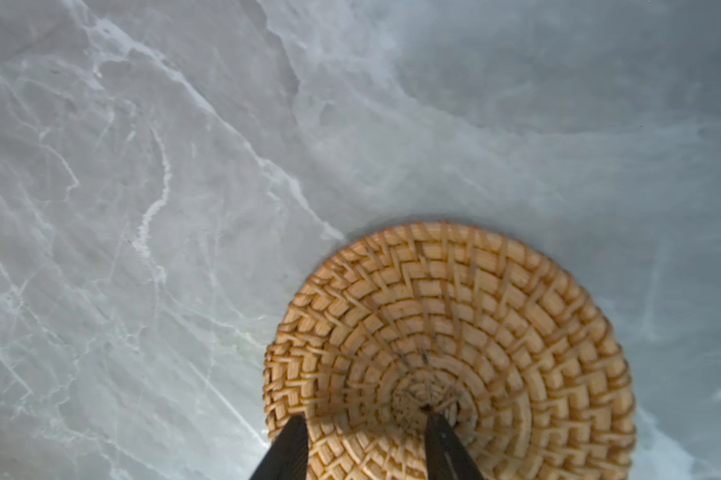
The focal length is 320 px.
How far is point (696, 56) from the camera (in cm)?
8.0
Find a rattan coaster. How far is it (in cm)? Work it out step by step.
Position in the image: (438, 318)
Endpoints: (265, 382), (630, 382)
Size in pixels = 630 - 265 = 365 px
Real size ≈ 10.8 cm
Depth = focal length * real size / size in pixels = 320 * 10.8 / 365 = 9.5 cm
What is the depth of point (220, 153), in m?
0.11
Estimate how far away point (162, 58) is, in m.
0.11
